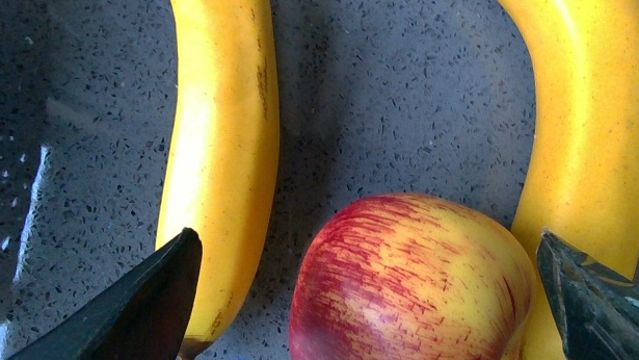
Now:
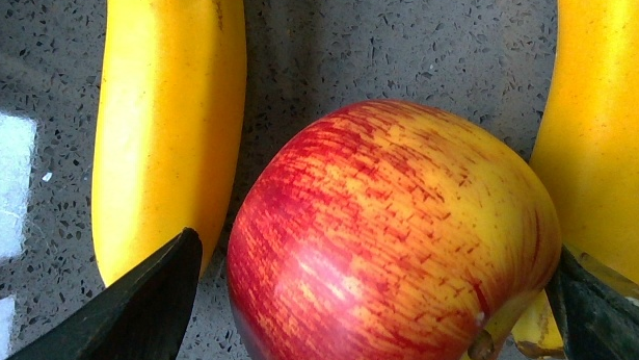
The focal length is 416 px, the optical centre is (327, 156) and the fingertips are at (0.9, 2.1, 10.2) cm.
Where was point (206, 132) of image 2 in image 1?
[250, 199]
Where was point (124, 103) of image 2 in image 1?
[187, 175]
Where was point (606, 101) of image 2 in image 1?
[569, 183]
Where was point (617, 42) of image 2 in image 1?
[578, 136]
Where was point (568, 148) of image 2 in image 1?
[540, 219]
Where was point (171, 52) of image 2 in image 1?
[227, 136]
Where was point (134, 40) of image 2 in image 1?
[198, 125]
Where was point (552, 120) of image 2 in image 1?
[529, 194]
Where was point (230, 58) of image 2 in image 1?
[270, 140]
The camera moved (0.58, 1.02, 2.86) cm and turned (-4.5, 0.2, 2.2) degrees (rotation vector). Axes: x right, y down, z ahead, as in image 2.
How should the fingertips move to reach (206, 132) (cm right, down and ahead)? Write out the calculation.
Match in image 1: (250, 199)
Lens distortion: small
Without the rotation = (250, 199) rotated by (4.5, -0.2, -2.2) degrees = (250, 169)
Parallax in x = 250 - 206 = 44 px
Pixels from centre = 250 - 327 = -77 px
Depth = (focal length · move right - pixels from centre · move ahead) / parallax = (416 · 0.58 - (-77) · 2.86) / 44 = (241.28 - (-220.22)) / 44 = 461.5 / 44 = 10.5 cm
Right of the camera = (x - centre x) · depth / focal length = (206 - 327) · 10.5 / 416 = -3.1 cm
Down from the camera = (y - centre y) · depth / focal length = (132 - 156) · 10.5 / 416 = -0.6 cm
Offset = (right, down, depth) - fingertips = (-3.1, -0.6, 10.5) - (0.9, 2.1, 10.2) = (-4.0, -2.7, 0.3) cm
If I closed now, would that point be between the fingertips? no
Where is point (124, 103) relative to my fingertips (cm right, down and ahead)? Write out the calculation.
Match in image 1: (187, 175)
Lens distortion: small
Without the rotation = (187, 175) rotated by (4.5, -0.2, -2.2) degrees = (186, 148)
Parallax in x = 186 - 124 = 62 px
Pixels from centre = 186 - 327 = -141 px
Depth = (focal length · move right - pixels from centre · move ahead) / parallax = (416 · 0.58 - (-141) · 2.86) / 62 = (241.28 - (-403.26)) / 62 = 644.54 / 62 = 10.4 cm
Right of the camera = (x - centre x) · depth / focal length = (124 - 327) · 10.4 / 416 = -5.1 cm
Down from the camera = (y - centre y) · depth / focal length = (103 - 156) · 10.4 / 416 = -1.3 cm
Offset = (right, down, depth) - fingertips = (-5.1, -1.3, 10.4) - (0.9, 2.1, 10.2) = (-6.0, -3.4, 0.2) cm
If I closed now, would that point be between the fingertips? no
